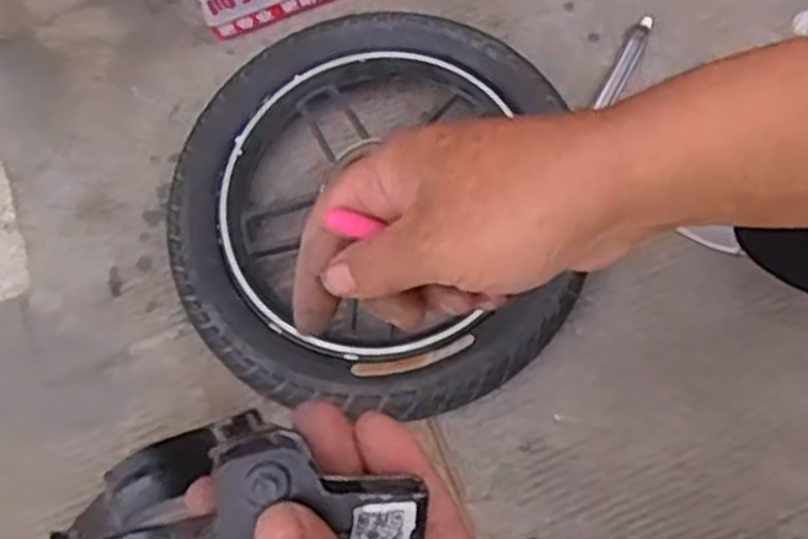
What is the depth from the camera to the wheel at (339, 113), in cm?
76.5
